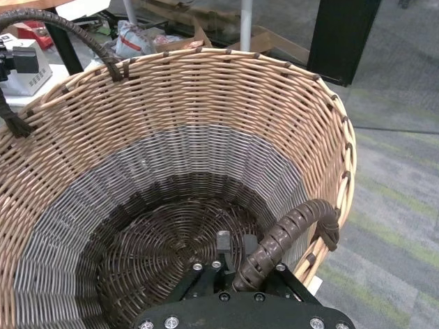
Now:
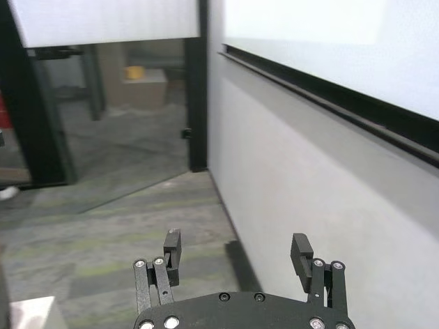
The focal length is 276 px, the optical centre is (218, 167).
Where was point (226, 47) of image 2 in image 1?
out of view
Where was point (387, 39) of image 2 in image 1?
out of view
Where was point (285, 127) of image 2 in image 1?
out of view
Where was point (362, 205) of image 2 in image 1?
out of view
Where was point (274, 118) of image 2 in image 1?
out of view
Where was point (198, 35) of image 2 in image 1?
out of view
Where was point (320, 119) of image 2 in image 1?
out of view
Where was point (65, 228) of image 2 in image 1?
hidden
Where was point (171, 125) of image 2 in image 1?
out of view
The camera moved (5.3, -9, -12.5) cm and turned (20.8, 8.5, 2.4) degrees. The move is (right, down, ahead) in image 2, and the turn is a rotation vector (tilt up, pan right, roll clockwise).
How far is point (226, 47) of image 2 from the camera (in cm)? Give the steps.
Match in image 1: out of view, so can't triangulate
Depth by eye ≈ 139.0 cm
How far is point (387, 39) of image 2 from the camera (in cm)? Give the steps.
Match in image 1: out of view, so can't triangulate
Depth by eye ≈ 40.9 cm
